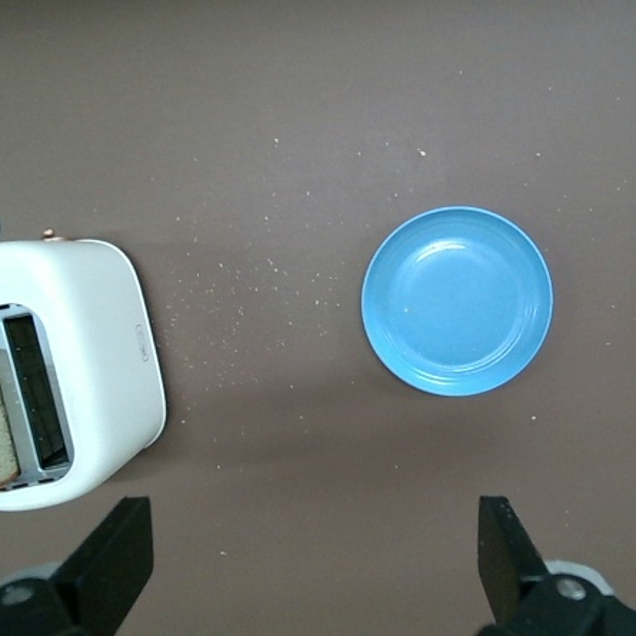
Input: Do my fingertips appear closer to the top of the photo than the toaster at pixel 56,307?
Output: no
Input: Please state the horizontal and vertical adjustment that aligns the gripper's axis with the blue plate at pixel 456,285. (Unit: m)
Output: right: 0.120 m and up: 0.040 m
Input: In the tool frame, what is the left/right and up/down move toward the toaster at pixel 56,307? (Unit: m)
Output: left: 0.227 m and up: 0.031 m
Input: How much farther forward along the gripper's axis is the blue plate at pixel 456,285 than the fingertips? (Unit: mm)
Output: approx. 429 mm
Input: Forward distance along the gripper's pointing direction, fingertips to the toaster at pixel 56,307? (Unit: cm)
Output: approx. 27.9 cm
